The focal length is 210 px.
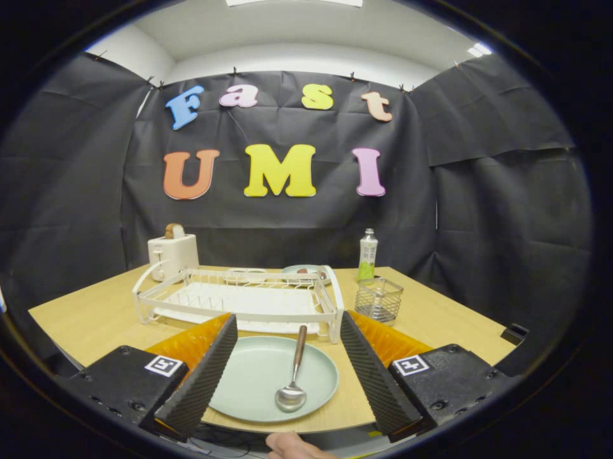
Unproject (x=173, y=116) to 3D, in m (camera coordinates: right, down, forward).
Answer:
(-0.736, -0.757, 0.802)

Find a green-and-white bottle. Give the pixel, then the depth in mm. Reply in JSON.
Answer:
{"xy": [367, 255], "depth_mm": 668}

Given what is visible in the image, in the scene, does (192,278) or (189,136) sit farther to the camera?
(189,136)

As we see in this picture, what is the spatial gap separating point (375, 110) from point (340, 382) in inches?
53.73

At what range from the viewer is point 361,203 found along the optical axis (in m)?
0.987

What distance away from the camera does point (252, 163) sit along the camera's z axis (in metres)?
0.920

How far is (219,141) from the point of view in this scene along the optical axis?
88.3cm

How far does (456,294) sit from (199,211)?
1.417 m

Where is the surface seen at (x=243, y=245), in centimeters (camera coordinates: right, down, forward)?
(-29.3, 8.7, 92.9)

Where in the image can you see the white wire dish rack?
(237, 299)

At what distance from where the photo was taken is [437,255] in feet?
3.311

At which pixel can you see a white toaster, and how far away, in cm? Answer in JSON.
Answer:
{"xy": [172, 255], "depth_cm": 54.4}

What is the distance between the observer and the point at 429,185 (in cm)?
102.1

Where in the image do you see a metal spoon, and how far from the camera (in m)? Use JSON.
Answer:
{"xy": [294, 376], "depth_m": 0.208}

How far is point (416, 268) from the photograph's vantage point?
3.375ft

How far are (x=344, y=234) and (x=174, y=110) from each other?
4.102ft

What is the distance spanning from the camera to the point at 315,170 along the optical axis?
3.155 ft

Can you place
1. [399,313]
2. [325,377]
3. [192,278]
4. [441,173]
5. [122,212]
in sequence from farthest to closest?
[441,173] > [122,212] > [192,278] > [399,313] > [325,377]

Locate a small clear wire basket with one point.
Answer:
(378,299)

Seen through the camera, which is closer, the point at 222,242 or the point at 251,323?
the point at 251,323

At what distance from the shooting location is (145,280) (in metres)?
0.533

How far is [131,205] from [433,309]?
134.5 centimetres

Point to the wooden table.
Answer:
(87,319)
